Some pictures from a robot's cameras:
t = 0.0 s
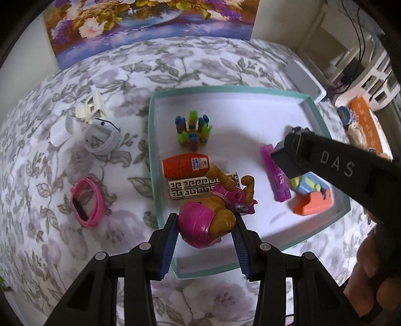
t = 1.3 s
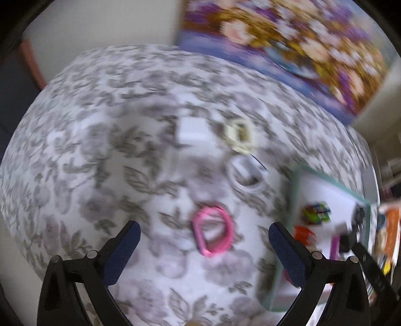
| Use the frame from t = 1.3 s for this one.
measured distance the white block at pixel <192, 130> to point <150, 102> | 10.7 cm |
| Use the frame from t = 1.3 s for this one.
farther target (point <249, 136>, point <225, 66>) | Point <225, 66> |
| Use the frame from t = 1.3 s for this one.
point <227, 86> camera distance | 28.5 cm |
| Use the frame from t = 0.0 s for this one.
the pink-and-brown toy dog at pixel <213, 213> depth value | 10.3 cm |
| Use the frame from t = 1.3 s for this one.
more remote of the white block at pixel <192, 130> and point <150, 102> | Point <150, 102> |
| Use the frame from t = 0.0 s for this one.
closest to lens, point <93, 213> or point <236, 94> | Point <93, 213> |
